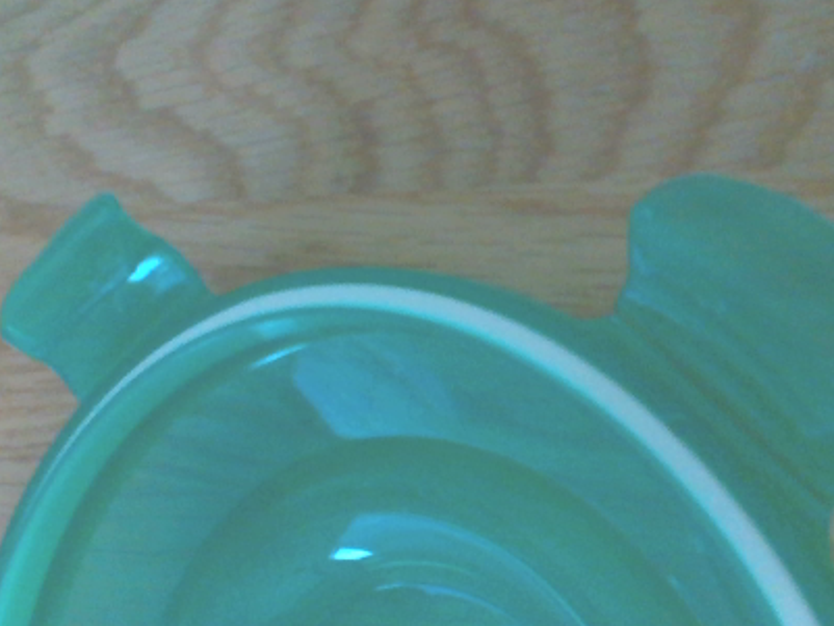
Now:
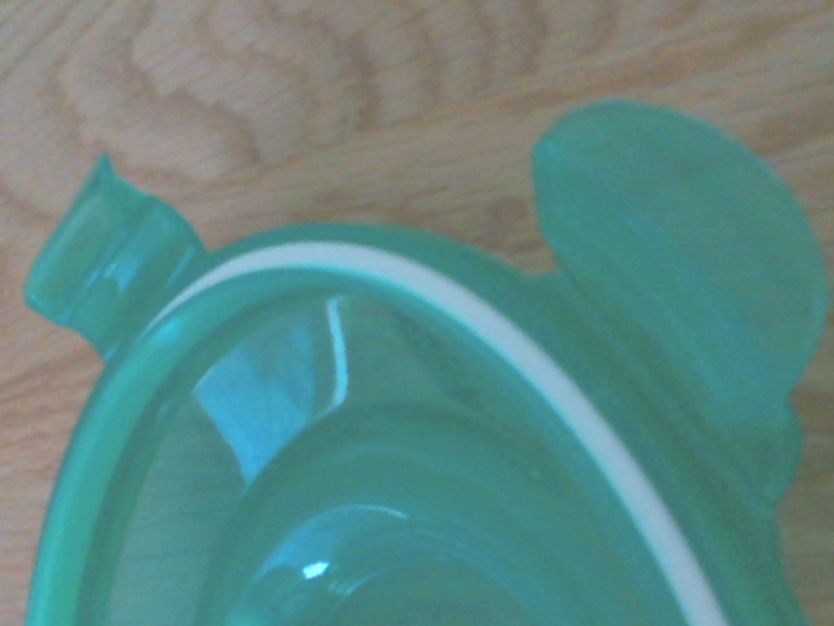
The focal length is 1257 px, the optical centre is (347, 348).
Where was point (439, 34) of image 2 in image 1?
[447, 125]
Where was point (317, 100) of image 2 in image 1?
[312, 155]
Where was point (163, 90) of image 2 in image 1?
[146, 103]
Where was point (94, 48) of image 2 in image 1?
[72, 45]
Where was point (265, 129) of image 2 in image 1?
[253, 169]
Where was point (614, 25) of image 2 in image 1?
[616, 160]
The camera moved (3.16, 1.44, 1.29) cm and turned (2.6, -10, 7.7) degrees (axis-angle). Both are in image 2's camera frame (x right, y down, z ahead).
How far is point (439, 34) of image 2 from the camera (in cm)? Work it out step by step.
Match in image 1: (447, 125)
Lens distortion: small
With the camera's turn undone = (447, 125) rotated by (-2.6, 10, -7.7) degrees = (643, 152)
Shift in x = 643 - 439 = 204 px
Pixels from centre = 643 - 347 = 296 px
Depth = (focal length × move right - pixels from centre × move ahead) / shift = (1257 × 3.16 - 296 × 1.29) / 204 = (3972.12 - 381.84) / 204 = 3590.28 / 204 = 17.6 cm
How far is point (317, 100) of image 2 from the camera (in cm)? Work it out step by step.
Match in image 1: (312, 155)
Lens distortion: small
With the camera's turn undone = (312, 155) rotated by (-2.6, 10, -7.7) degrees = (510, 203)
Shift in x = 510 - 317 = 193 px
Pixels from centre = 510 - 347 = 163 px
Depth = (focal length × move right - pixels from centre × move ahead) / shift = (1257 × 3.16 - 163 × 1.29) / 193 = (3972.12 - 210.27) / 193 = 3761.85 / 193 = 19.5 cm
